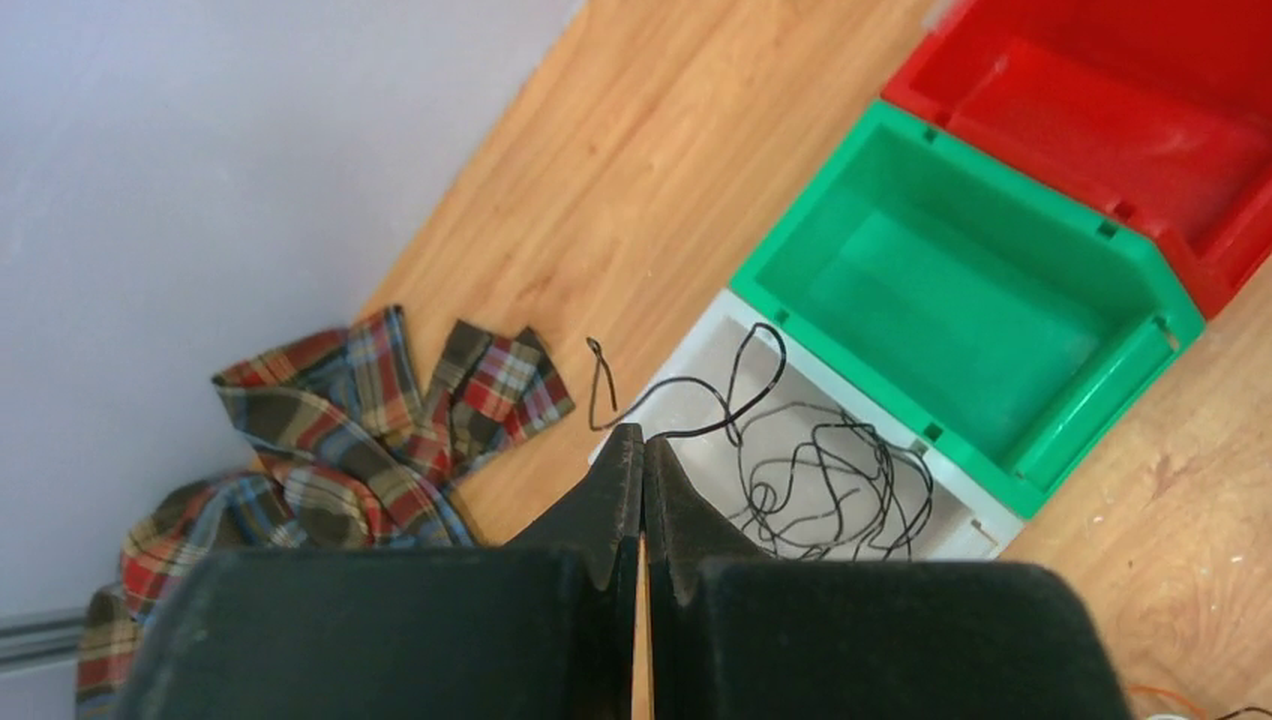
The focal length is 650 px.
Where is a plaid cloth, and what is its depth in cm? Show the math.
Location: (368, 443)
Endpoints: (121, 563), (549, 363)
Apparent span = sqrt((549 - 121)**2 + (563 - 363)**2) = 472 px
True span ~ 35.3 cm
Distance = focal length * true span / apparent span = 650 * 35.3 / 472 = 48.6 cm
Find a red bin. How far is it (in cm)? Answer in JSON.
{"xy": [1106, 90], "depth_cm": 35.1}
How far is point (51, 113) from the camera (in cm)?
33.5
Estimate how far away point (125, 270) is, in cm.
40.6
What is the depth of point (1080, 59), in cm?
35.7
